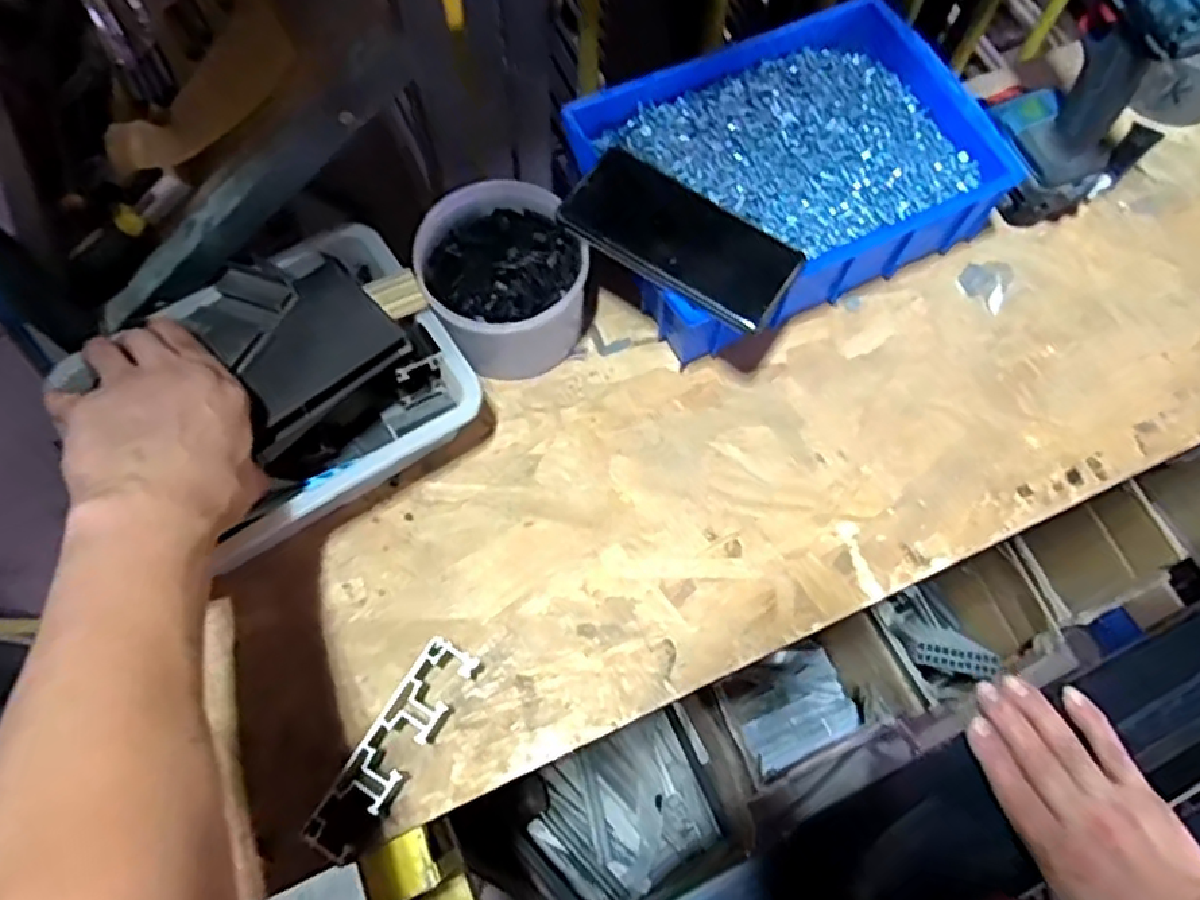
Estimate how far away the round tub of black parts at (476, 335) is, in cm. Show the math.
Opposite edges: (500, 179), (500, 380)
Actual size across the view: about 14.5 cm
Size in pixels = 380 - 179 = 201 px
Focal length: about 810 px
Depth = focal length * actual size / size in pixels = 810 * 14.5 / 201 = 58.4 cm
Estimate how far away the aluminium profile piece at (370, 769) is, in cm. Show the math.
Opposite edges: (459, 648), (323, 856)
Actual size across the view: about 15.4 cm
Size in pixels = sqrt((459 - 323)^2 + (856 - 648)^2) = 249 px
Depth = focal length * actual size / size in pixels = 810 * 15.4 / 249 = 50.1 cm
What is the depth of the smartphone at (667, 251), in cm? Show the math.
Opposite edges: (581, 181), (782, 298)
Actual size across the view: about 15.9 cm
Size in pixels = sqrt((782 - 581)^2 + (298 - 181)^2) = 233 px
Depth = focal length * actual size / size in pixels = 810 * 15.9 / 233 = 55.3 cm
